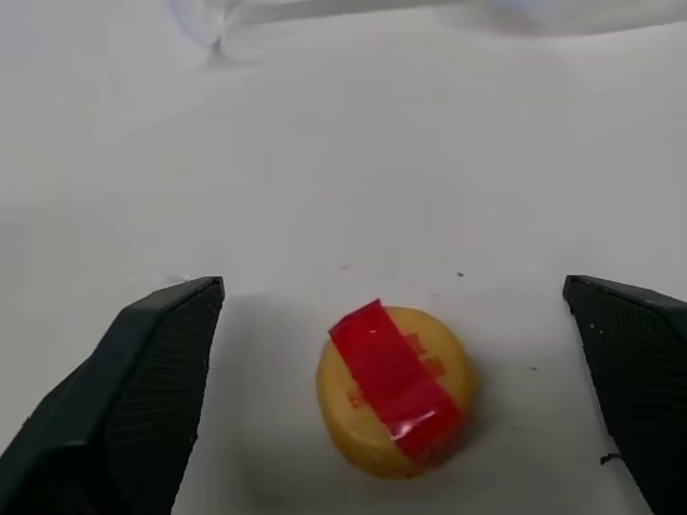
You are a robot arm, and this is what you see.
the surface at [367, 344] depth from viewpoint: 86 millimetres
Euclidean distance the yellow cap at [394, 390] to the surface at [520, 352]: 32 millimetres
